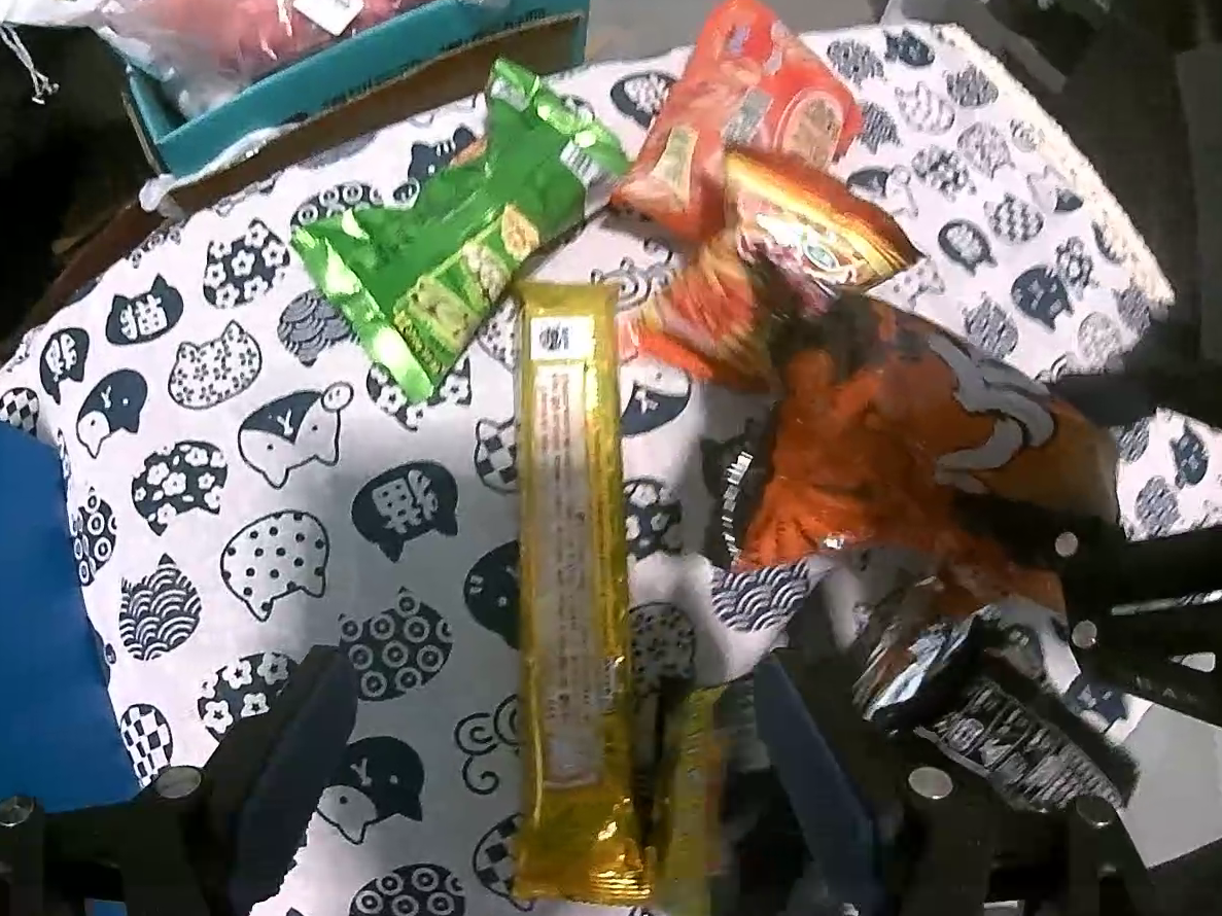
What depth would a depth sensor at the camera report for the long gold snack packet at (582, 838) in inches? About 6.6 in from the camera.
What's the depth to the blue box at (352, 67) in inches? About 13.2 in from the camera.
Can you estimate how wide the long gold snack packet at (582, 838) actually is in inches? About 1.3 in, judging by the image.
